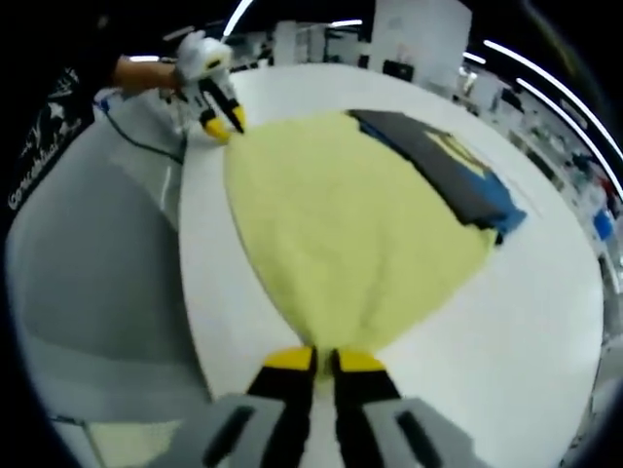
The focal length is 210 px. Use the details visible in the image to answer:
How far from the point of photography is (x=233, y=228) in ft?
0.54

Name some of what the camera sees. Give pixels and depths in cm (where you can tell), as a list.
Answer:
- round white table (545, 321)
- pale yellow garment (350, 224): 17.0 cm

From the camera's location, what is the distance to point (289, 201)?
0.598 feet

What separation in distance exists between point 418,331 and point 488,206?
208 millimetres

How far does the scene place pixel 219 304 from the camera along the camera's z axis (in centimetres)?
12.8

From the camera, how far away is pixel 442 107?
1.803 ft

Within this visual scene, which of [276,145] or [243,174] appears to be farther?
[276,145]

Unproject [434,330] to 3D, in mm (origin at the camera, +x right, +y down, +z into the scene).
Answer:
(81, 54, 123)

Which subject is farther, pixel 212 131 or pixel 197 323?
pixel 212 131

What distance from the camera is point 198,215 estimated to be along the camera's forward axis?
172 mm

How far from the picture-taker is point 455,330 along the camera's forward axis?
122mm

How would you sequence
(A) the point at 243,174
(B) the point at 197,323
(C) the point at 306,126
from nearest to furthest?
(B) the point at 197,323, (A) the point at 243,174, (C) the point at 306,126

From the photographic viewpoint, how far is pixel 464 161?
26.9 centimetres

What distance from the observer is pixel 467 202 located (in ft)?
0.65

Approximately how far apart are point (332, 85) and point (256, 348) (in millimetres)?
764

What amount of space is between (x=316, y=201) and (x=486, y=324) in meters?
0.19

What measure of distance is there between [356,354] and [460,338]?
89 mm

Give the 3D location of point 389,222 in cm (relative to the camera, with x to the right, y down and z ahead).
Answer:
(6.2, -2.8, 17.4)
